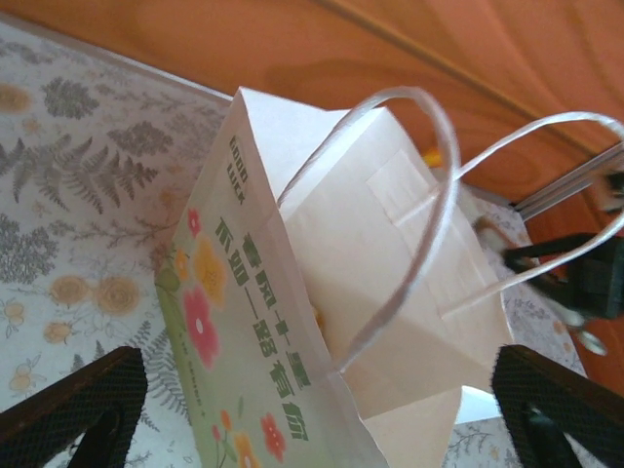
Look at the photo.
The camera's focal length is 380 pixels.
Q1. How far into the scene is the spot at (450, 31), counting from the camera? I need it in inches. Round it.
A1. Looks like 22 in.

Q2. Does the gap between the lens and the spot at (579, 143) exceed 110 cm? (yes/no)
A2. No

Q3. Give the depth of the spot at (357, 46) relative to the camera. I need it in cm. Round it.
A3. Roughly 56 cm from the viewpoint.

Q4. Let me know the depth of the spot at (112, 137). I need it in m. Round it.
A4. Roughly 0.45 m.

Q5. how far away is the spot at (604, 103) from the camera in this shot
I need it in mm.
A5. Looks like 692 mm.

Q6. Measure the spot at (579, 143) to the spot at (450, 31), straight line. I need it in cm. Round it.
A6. About 43 cm.

